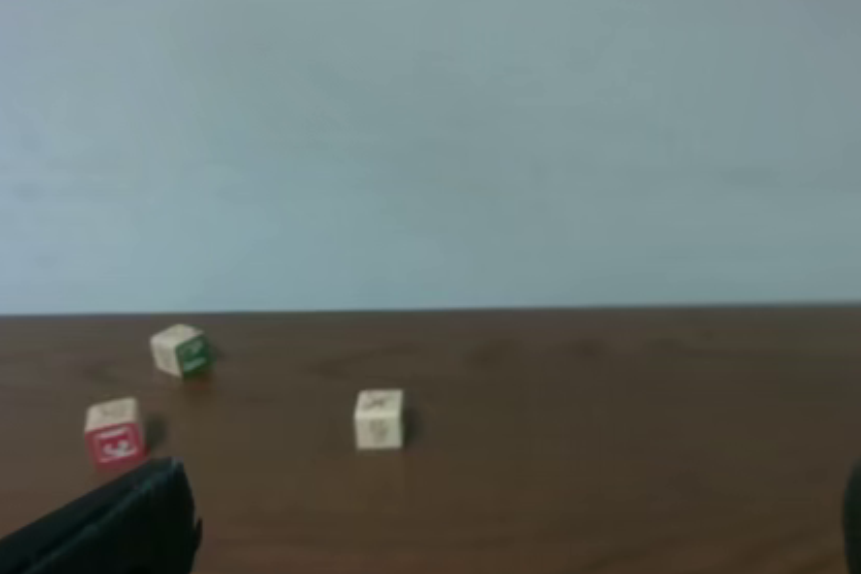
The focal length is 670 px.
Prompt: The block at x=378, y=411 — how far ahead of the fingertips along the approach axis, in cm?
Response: Projected onto the approach axis, the distance from the fingertips to the block at x=378, y=411 comes to 30.5 centimetres.

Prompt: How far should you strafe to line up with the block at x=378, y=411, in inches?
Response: The lateral move that lines the hand up with the block at x=378, y=411 is 3.6 inches left.

